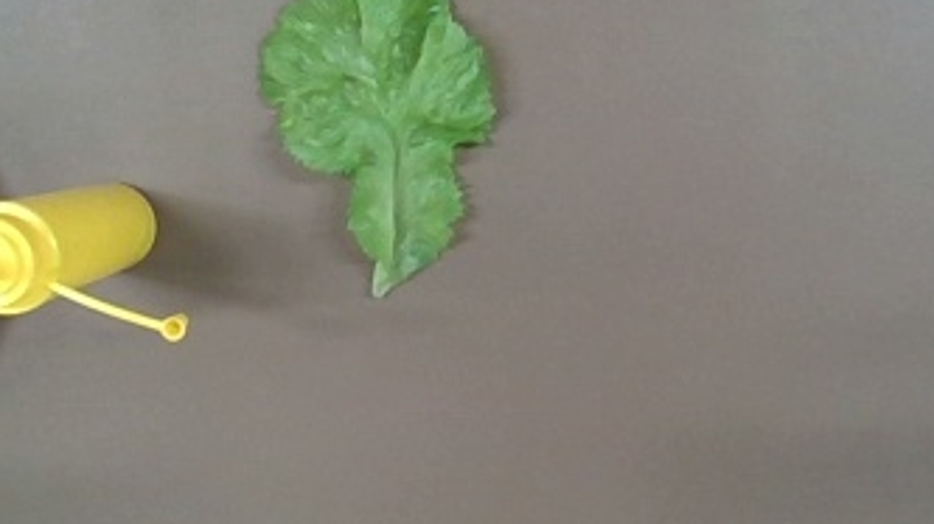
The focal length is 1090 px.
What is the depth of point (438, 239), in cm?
57.8
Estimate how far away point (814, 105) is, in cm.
57.5
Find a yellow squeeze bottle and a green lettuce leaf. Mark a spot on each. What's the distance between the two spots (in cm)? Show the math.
Yellow squeeze bottle: pixel (23, 250), depth ≈ 44.0 cm
Green lettuce leaf: pixel (377, 88), depth ≈ 56.3 cm
Gap in the image plane ≈ 15.6 cm
Depth gap = 56.3 − 44.0 = 12.3 cm
Distance = √(gap in the image plane² + depth gap²) = √(15.6² + 12.3²) = 19.9 cm
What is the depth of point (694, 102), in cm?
57.6
